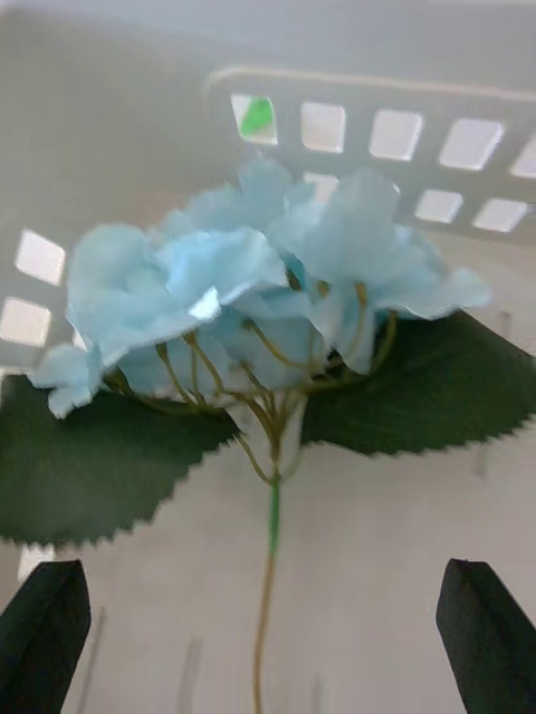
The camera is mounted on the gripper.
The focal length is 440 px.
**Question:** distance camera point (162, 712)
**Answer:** 0.207 metres

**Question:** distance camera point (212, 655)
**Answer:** 0.207 metres

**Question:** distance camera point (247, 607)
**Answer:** 0.207 metres

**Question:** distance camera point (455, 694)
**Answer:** 0.191 metres

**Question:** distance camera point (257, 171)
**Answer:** 0.158 metres

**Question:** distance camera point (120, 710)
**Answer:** 0.208 metres

